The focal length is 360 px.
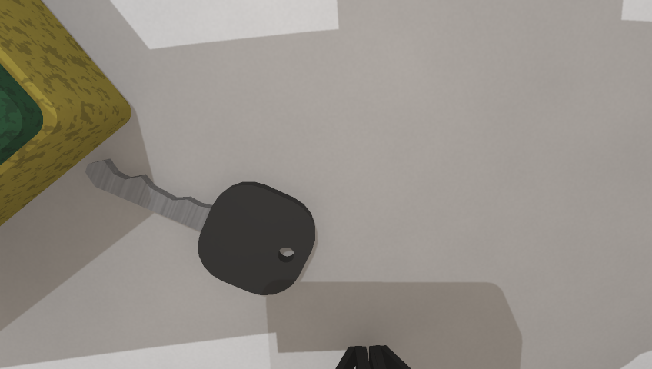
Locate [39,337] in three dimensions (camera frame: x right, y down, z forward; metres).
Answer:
(-0.076, 0.040, 0.096)

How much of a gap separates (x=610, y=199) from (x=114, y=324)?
131 mm

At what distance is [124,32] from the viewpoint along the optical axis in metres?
0.08

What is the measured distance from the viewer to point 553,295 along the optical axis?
9.6 centimetres

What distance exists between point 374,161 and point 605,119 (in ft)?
0.18

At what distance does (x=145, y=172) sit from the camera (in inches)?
3.39

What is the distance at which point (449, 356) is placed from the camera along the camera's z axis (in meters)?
0.10

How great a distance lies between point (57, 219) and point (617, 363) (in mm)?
154

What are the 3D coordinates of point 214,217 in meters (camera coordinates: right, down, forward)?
(-0.026, 0.008, 0.085)

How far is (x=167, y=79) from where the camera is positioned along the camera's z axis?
8.1 centimetres

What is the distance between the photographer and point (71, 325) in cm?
9.5

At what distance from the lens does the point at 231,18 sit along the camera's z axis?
0.258 feet

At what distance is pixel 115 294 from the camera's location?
0.306 feet
